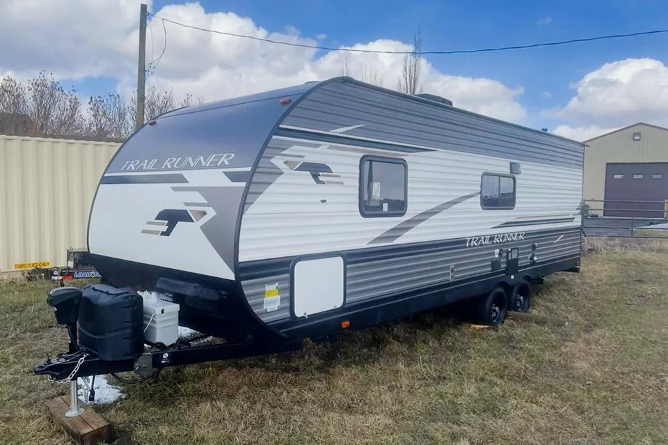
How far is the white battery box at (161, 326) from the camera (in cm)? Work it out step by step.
Edge pixels: (161, 299), (161, 345)
True size ≈ 34.9 cm
Size in pixels = 345 - 299 = 46 px
Focal length ≈ 520 px
Distance from the camera = focal length × true size / size in pixels = 520 × 34.9 / 46 = 394.5 cm
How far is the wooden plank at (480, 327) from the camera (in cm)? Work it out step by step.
Edge pixels: (469, 326), (491, 328)
True size ≈ 29.3 cm
Size in pixels = √((491 - 469)² + (328 - 326)²) = 22 px
Distance from the camera = focal length × true size / size in pixels = 520 × 29.3 / 22 = 692.5 cm
